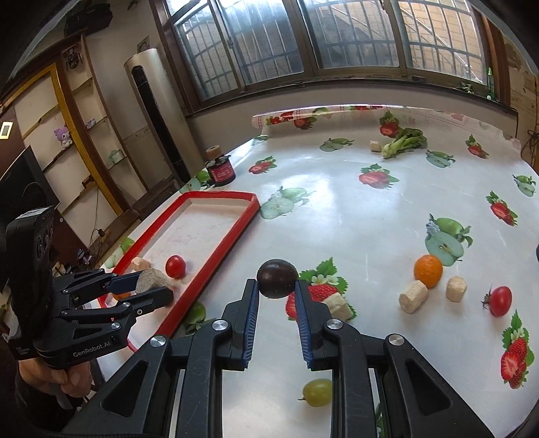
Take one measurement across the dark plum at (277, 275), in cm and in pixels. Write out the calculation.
True size: about 2.5 cm
Edge pixels: (269, 298), (283, 260)
Size in the image = sqrt((283 - 269)^2 + (298 - 260)^2) = 40 px
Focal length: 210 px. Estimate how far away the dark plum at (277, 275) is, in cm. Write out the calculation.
Depth = focal length * true size / size in the image = 210 * 2.5 / 40 = 13.1 cm
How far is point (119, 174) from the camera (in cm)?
158.3
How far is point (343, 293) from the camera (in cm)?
20.7
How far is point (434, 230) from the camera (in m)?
0.22
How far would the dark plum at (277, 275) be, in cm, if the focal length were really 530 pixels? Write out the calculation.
Depth = focal length * true size / size in the image = 530 * 2.5 / 40 = 33.1 cm
